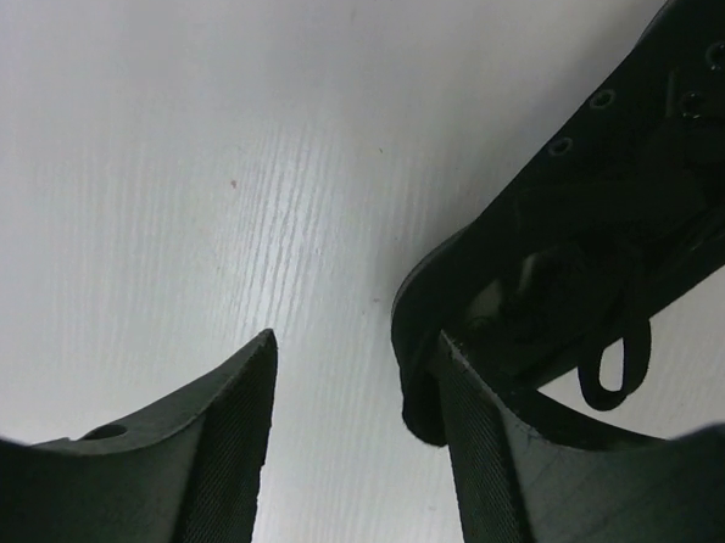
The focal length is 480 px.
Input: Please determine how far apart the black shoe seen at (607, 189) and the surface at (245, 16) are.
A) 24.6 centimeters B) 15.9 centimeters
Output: B
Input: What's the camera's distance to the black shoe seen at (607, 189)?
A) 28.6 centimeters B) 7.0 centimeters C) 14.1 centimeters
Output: C
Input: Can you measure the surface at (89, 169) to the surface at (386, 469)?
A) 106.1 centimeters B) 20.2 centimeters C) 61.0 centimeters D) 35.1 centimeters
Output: B
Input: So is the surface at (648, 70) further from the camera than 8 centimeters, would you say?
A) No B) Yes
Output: B
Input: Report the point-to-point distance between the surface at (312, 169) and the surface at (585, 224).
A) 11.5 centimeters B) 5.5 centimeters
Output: A
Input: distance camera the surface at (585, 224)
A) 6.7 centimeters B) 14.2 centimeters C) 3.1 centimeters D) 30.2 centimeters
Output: B
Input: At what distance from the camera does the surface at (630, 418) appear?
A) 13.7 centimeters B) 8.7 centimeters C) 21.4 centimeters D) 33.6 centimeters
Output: C
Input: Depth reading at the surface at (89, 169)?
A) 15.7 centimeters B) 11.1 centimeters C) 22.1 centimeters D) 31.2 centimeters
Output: C
